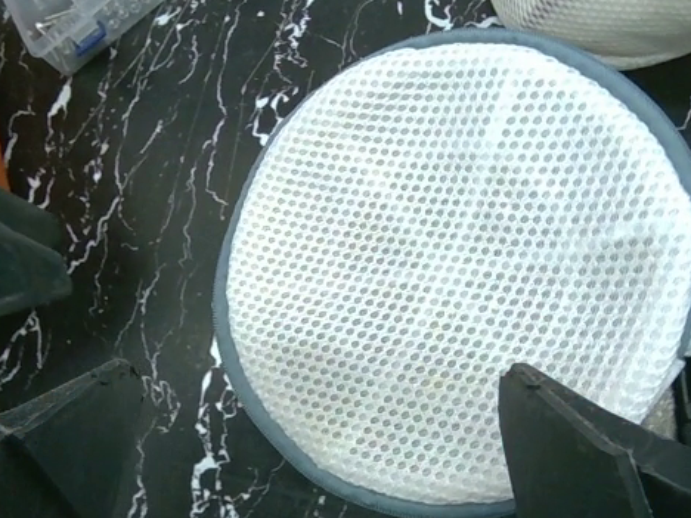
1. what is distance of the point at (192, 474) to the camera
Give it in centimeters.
35.7 centimeters.
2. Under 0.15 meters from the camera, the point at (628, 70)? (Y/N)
N.
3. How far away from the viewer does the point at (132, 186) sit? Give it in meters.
0.445 meters.
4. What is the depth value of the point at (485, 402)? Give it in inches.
7.5 inches.
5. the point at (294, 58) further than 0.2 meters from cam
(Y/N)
Y.
